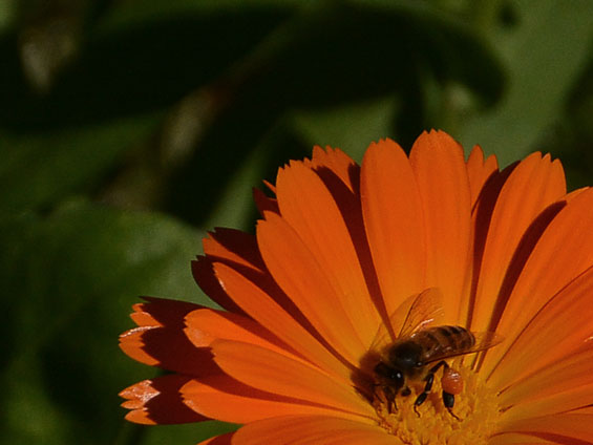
Please estimate how far the yellow flower center at x=441, y=420 lies from the honey bee at x=426, y=353. Use cm. Answer: approx. 0.8 centimetres
